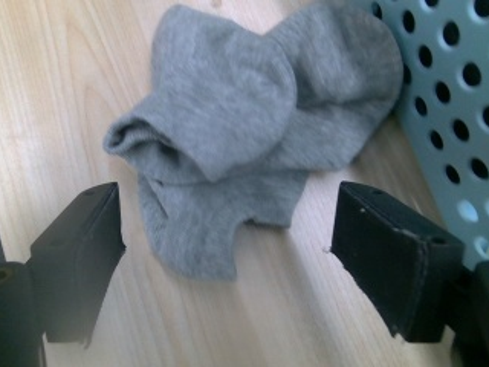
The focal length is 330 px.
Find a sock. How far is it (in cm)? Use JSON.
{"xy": [242, 146], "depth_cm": 13.6}
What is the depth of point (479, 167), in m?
0.12
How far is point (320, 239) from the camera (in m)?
0.16
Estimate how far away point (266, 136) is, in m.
0.14
